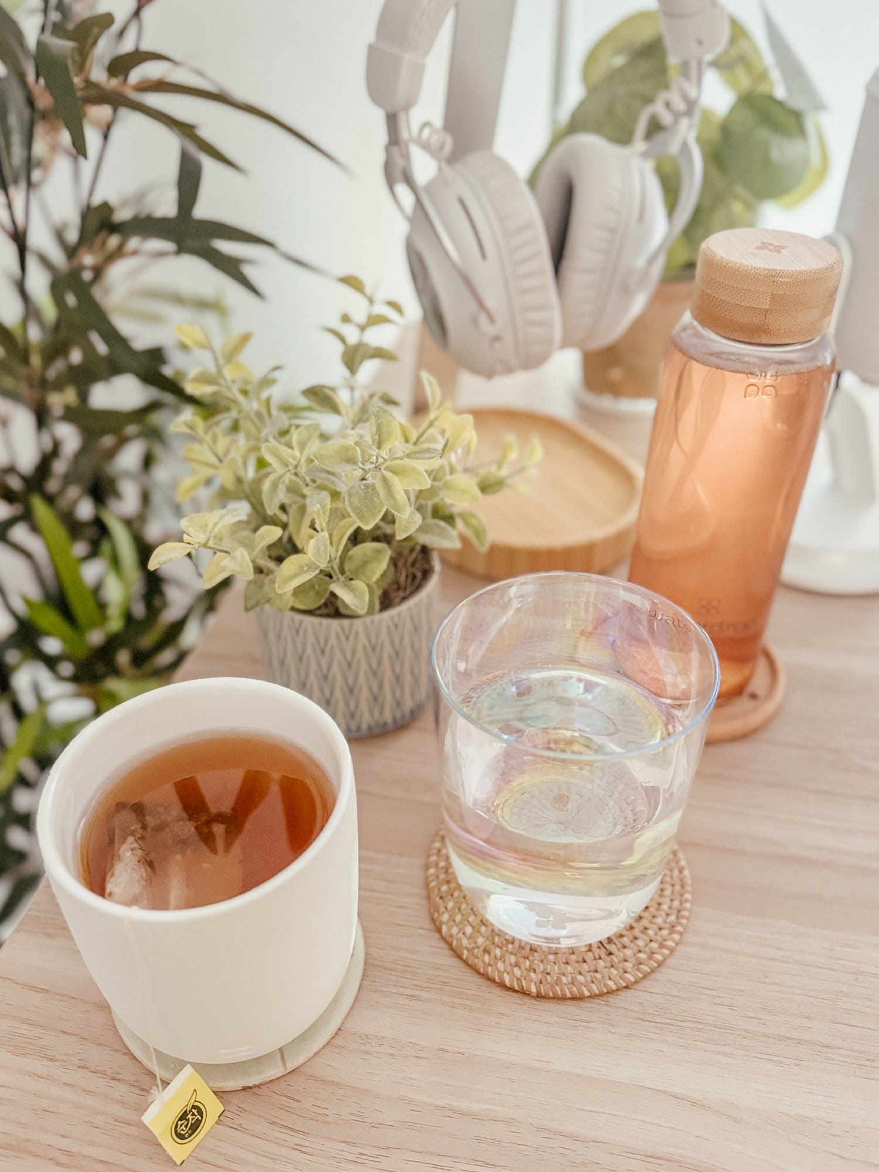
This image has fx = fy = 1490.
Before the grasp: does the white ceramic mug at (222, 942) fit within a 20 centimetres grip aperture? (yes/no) yes
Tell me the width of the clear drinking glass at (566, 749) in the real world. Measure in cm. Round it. Close to 8 centimetres.
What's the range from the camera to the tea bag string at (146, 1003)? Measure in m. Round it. It's about 0.42 metres away.
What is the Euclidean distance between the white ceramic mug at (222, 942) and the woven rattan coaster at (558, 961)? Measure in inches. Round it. 5 inches
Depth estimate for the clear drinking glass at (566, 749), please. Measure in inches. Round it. Estimated at 20 inches.
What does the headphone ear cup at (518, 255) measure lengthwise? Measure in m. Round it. I make the headphone ear cup at (518, 255) about 0.09 metres.
